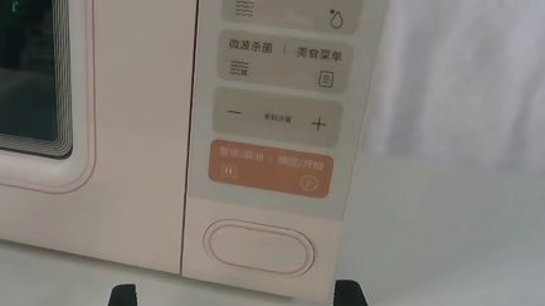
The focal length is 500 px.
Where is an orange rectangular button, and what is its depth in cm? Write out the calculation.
Location: (253, 166)
Opposite edges: (209, 160), (331, 178)
Size in pixels = √((331 - 209)² + (178 - 160)²) = 123 px
Real size ≈ 5.9 cm
Distance from the camera = focal length · real size / size in pixels = 500 · 5.9 / 123 = 24.0 cm
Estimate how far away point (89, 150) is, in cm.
25.9
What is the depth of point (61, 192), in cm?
27.2
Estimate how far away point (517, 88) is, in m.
0.512
